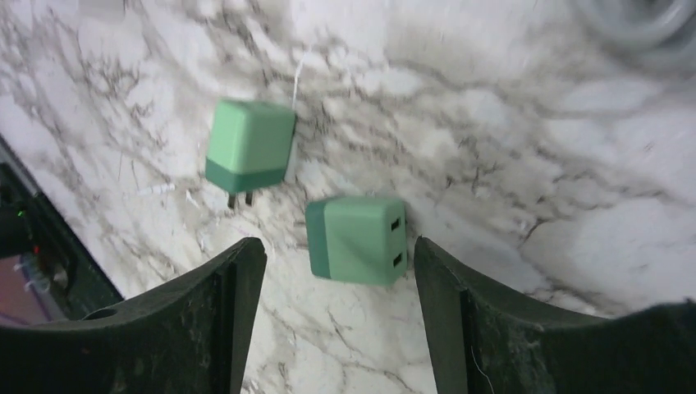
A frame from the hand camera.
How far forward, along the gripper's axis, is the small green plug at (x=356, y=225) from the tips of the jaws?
1.7 centimeters
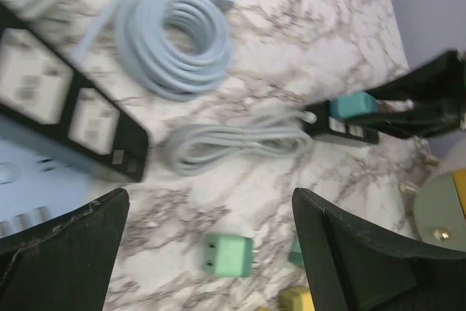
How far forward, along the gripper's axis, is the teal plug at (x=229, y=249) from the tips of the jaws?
3.2 centimeters
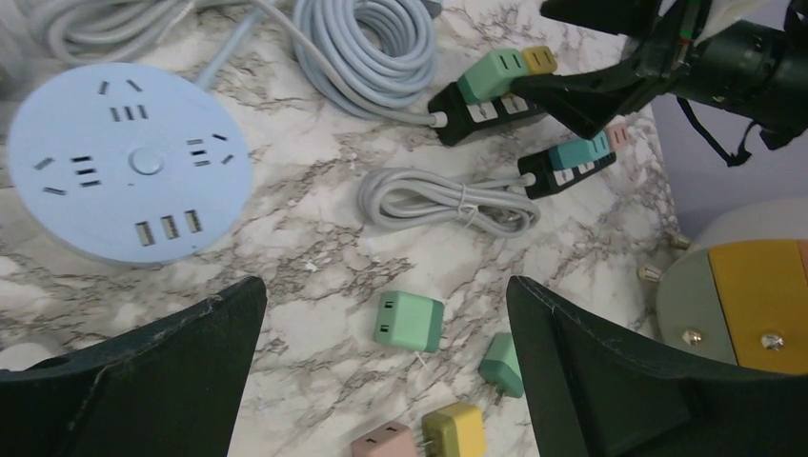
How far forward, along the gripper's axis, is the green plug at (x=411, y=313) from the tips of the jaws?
7.2 centimeters
